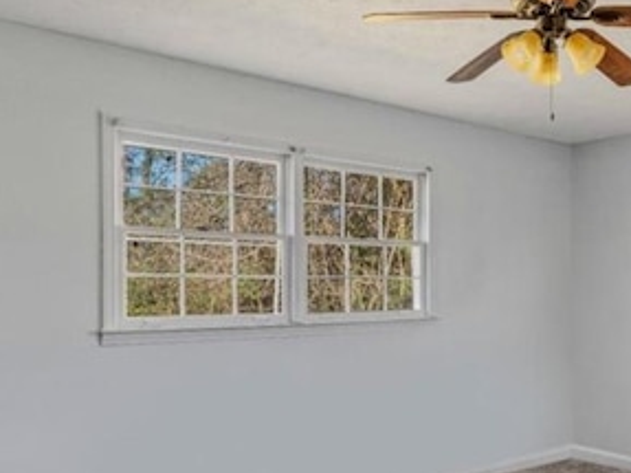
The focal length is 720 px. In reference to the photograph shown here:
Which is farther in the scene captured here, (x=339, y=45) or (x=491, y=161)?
(x=491, y=161)

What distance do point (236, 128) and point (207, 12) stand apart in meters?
0.92

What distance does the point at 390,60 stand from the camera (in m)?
3.72

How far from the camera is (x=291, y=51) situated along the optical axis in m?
3.69

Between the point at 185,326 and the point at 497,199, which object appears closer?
the point at 185,326

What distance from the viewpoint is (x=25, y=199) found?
354 cm

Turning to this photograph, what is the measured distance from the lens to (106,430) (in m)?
3.65

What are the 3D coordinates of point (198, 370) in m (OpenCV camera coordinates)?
(-0.58, 0.71, 3.91)

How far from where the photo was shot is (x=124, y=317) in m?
3.76

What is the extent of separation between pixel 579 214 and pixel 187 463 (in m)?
3.46

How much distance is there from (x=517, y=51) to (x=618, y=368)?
351 centimetres

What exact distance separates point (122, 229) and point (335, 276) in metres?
1.29

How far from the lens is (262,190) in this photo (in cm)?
423

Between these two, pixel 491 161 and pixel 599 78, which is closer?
pixel 599 78

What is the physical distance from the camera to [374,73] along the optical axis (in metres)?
3.97

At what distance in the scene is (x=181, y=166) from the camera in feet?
13.2

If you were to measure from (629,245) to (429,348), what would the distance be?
5.74ft

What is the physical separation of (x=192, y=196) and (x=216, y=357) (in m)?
0.86

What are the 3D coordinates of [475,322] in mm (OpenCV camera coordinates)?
(1140, 608, 4985)

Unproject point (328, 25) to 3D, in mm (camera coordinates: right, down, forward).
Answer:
(77, -923, 3294)

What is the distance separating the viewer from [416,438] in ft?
15.2
